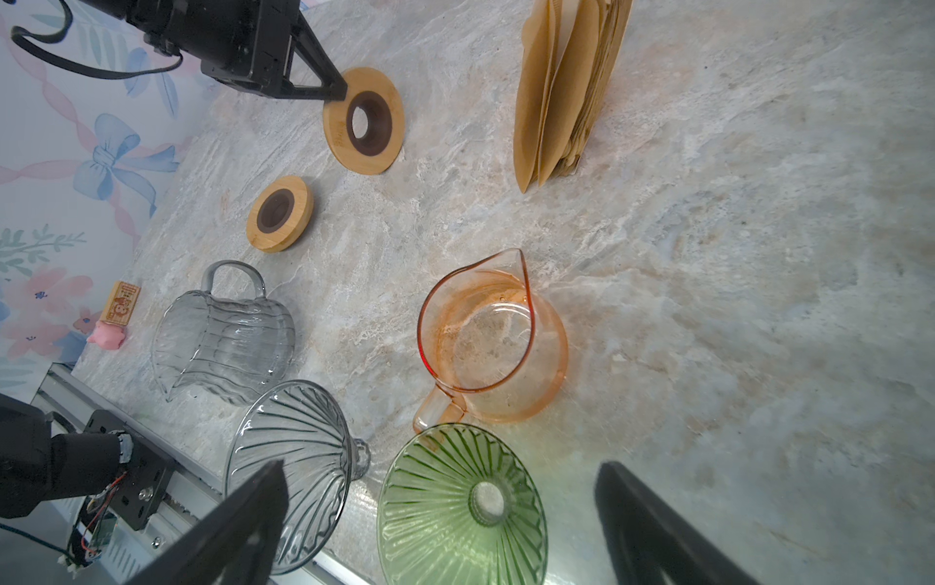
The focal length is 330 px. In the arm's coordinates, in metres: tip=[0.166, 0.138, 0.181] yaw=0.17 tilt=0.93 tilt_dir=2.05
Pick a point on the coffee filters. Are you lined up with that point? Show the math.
Coffee filters: pixel (566, 91)
Where the gripper would land if lowered straight down: (508, 460)
Offset right in the image: about 0.066 m
Offset up in the image: about 0.242 m
Image right, in the arm's axes = (cos(yaw), sin(yaw)) = (cos(0.17), sin(0.17)) = (0.986, 0.169)
Image up, in the arm's axes = (-sin(yaw), cos(yaw)) = (-0.169, 0.986)
Move = offset right * image right + offset up * image up = 0.066 * (0.986, 0.169) + 0.242 * (-0.169, 0.986) = (0.024, 0.250) m
New position = tip + move = (0.166, 0.138) + (0.024, 0.250) = (0.190, 0.388) m
Length of the move = sqrt(0.024^2 + 0.250^2) = 0.251 m
Lined up (within 0.02 m)? 0.251 >= 0.02, so no
